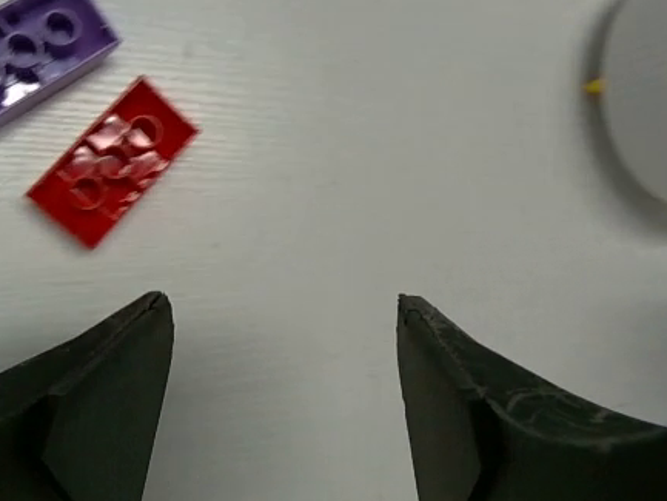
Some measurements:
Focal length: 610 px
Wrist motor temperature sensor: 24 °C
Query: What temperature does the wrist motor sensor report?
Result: 24 °C
Query: How far into the scene is the point at [56, 74], counting from the camera? Reply in plain English.
Result: Maybe 220 mm.
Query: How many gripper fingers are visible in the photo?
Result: Two gripper fingers are visible.
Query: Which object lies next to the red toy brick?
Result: A purple toy brick
Query: Which is farther from the spot the photo was taken from, the long purple lego located at [16, 50] or the point at [450, 242]? Reply in plain English.
Result: The more distant is the point at [450, 242].
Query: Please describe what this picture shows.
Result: The picture shows two dark gripper fingers above a pale surface, with a red and a purple toy brick at the upper left and part of a rounded pale grey object at the upper right.
